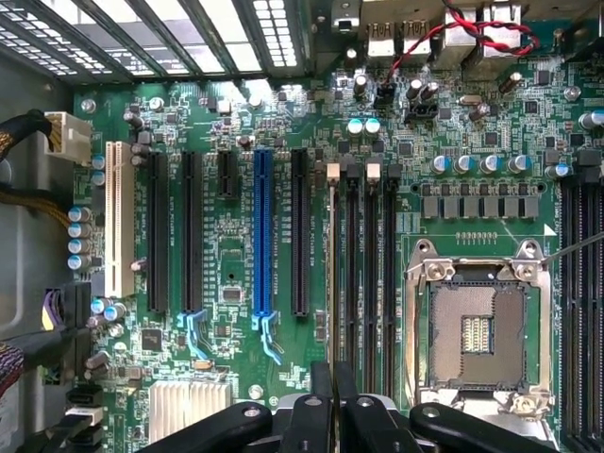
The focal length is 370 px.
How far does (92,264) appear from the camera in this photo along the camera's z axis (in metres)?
0.217

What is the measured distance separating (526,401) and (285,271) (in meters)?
0.146

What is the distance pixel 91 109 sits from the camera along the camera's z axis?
218 millimetres

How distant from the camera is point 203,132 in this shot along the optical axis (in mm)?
214

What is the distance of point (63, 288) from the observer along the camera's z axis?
198 mm

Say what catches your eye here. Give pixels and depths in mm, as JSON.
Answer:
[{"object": "ram", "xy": [329, 283], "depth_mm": 206}, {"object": "bare CPU socket", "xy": [477, 326], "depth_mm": 200}]

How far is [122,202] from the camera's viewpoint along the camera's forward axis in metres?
0.204

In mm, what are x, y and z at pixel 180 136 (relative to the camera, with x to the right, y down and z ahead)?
(-70, -55, 215)

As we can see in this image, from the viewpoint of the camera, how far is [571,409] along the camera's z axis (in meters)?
0.196

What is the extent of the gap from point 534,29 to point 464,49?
44 millimetres

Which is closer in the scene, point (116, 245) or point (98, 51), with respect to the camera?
point (98, 51)

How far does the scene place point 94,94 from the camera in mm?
219

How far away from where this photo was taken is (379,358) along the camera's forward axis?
0.204 m

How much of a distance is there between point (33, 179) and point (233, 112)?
11.6 cm

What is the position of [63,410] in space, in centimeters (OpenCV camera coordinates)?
(-13.8, 10.4, 21.4)

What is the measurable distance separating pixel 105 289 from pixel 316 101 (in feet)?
0.517
